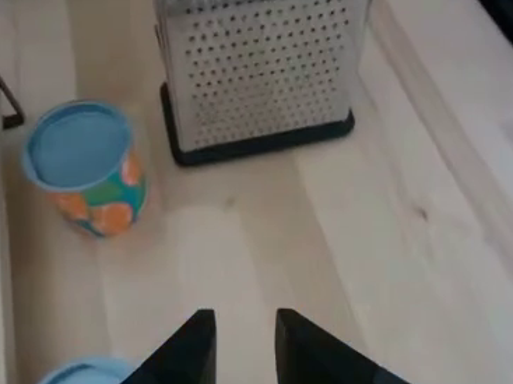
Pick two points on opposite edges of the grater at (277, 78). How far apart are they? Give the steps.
Actual size ≈ 11.2 cm
Endpoints: (167, 78), (350, 78)
Size in the image = 350 - 167 = 183 px
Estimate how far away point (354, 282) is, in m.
0.267
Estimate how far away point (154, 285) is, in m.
0.278
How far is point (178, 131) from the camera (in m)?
0.296
